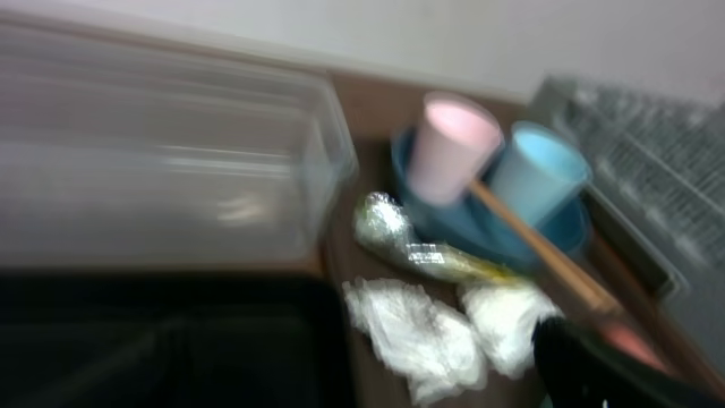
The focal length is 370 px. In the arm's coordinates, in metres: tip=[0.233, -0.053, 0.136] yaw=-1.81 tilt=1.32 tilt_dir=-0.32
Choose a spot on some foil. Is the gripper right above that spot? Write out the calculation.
Foil: at (386, 237)
Spot straight below the gripper: below the image
Gap right in the image ~ 0.060 m
Gap up in the image ~ 0.167 m
Image right, in the arm's axes = (cos(yaw), sin(yaw)) = (cos(-1.81), sin(-1.81)) = (-0.237, -0.972)
Image up, in the arm's axes = (-sin(yaw), cos(yaw)) = (0.972, -0.237)
Move = gap right * image right + gap up * image up = 0.060 * (-0.237, -0.972) + 0.167 * (0.972, -0.237) = (0.148, -0.098) m
Goal = tip + move = (0.233, -0.053) + (0.148, -0.098) = (0.381, -0.151) m
Distance to move = sqrt(0.148**2 + (-0.098)**2) = 0.178 m
Lined up (within 0.02 m)? 0.178 >= 0.02, so no
